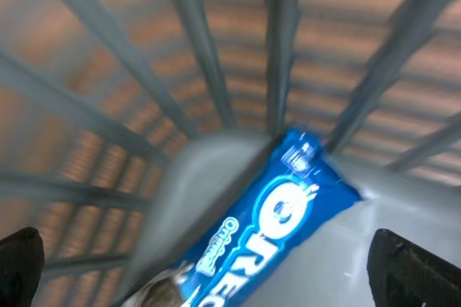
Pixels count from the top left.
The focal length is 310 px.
What is the distance between the camera and the blue Oreo pack at (270, 221) (cm)? Leave out the unit.
=> 16.0
lateral delta fingertips to the blue Oreo pack at (270, 221)
In cm, please. Leave out the unit. Count left as positive.
=> -3.7
